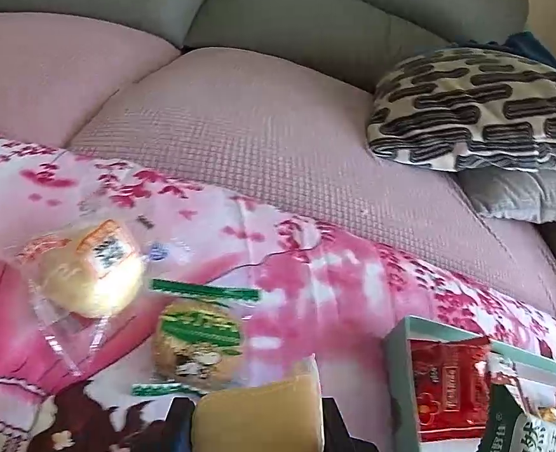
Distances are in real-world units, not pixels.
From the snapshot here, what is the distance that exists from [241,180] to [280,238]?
95mm

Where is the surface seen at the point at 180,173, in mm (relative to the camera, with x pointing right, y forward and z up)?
(-92, 367, 53)

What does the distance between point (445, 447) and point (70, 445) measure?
228 millimetres

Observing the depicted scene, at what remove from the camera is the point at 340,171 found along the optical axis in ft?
1.418

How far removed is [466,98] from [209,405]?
1.684 ft

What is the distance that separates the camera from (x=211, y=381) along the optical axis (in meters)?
0.186

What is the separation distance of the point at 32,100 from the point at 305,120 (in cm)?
35.0

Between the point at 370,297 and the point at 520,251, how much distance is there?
33.9cm

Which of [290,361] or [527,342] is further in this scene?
[527,342]

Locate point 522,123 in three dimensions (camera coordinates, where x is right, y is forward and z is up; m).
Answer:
(0.315, 0.428, 0.150)

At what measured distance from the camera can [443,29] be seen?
2.712 feet

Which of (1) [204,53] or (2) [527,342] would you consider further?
(1) [204,53]

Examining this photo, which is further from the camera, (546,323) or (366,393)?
(546,323)

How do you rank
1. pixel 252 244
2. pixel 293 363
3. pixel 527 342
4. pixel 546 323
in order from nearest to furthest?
pixel 293 363 → pixel 252 244 → pixel 527 342 → pixel 546 323

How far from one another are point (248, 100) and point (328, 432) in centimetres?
47.7

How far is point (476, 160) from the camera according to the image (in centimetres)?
47.6

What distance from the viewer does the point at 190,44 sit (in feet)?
2.672

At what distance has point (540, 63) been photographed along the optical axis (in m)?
0.474

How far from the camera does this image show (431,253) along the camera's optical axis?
40.2 cm

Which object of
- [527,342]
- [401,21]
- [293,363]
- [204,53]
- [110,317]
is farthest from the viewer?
[401,21]

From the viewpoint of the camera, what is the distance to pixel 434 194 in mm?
475

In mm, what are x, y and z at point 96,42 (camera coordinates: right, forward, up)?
(-315, 607, 353)

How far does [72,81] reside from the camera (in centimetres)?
47.6
